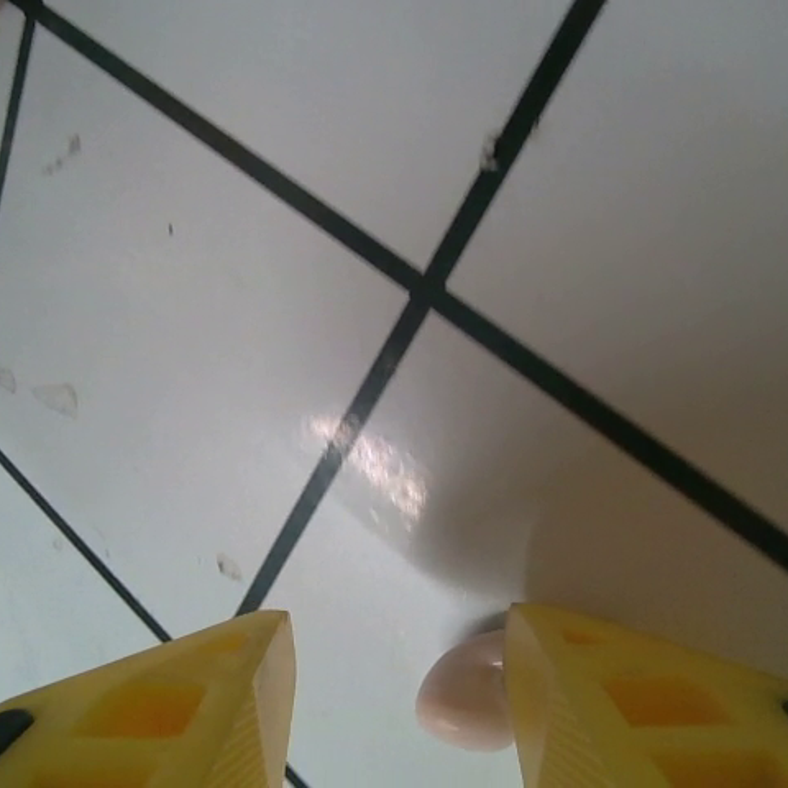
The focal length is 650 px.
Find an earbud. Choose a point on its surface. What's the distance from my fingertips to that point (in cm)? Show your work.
Where the fingertips would meet: pixel (399, 640), depth ≈ 9.3 cm
Earbud: pixel (462, 696), depth ≈ 9.8 cm
Ahead = object depth - fingertip depth = 9.8 - 9.3 = 0.5 cm
Right of the fingertips ≈ 1.0 cm
Down from the fingertips ≈ 1.1 cm
Total distance = sqrt(ahead^2 + right^2 + down^2) = sqrt(0.5^2 + 1.0^2 + 1.1^2) = 1.6 cm
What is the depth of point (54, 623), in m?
0.17
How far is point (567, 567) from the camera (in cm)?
9.3
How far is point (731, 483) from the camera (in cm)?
8.0
